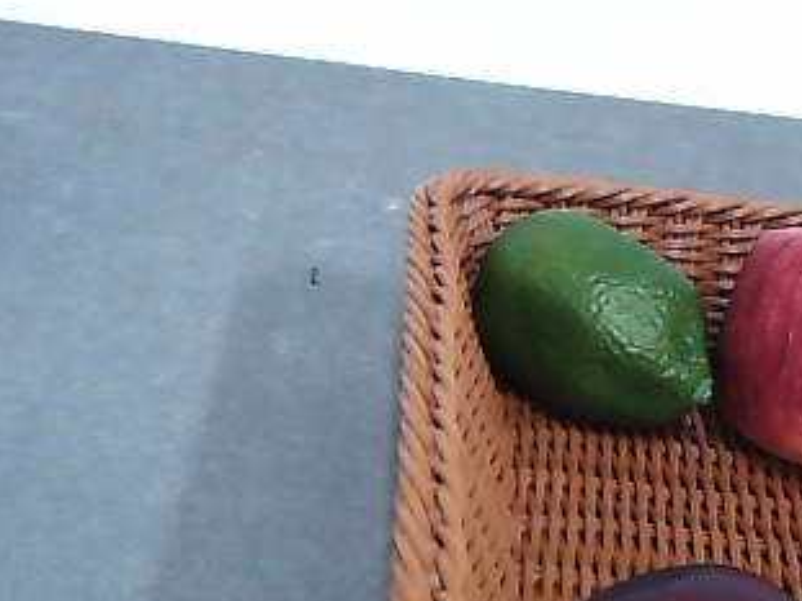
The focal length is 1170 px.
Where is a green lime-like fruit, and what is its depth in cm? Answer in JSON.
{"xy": [589, 321], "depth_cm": 34.6}
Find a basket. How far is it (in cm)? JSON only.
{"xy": [524, 509], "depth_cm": 33.3}
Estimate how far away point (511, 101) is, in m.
0.678
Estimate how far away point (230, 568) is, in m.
0.316
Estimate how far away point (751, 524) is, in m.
0.343
